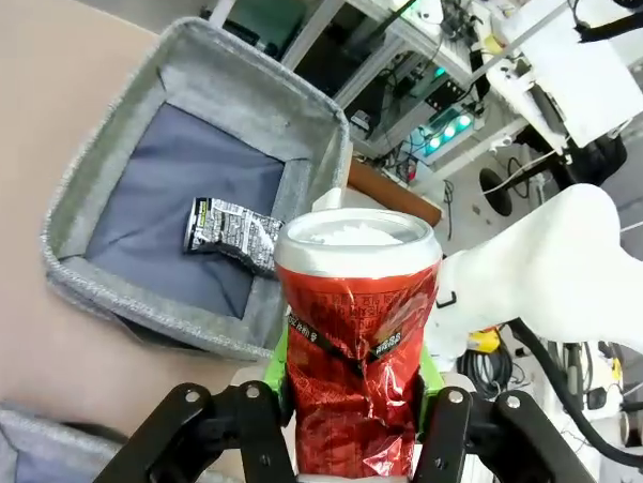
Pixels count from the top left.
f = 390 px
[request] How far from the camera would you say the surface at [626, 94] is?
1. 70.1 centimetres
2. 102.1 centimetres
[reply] 2.
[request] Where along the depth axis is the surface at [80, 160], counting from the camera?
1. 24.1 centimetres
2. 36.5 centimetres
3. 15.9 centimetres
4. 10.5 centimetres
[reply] 1.
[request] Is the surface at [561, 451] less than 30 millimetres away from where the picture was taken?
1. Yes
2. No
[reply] 2.
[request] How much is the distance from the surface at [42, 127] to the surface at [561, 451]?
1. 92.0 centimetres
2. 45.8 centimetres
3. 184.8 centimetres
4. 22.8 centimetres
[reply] 2.
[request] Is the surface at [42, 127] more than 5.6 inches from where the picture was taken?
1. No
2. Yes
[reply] 2.
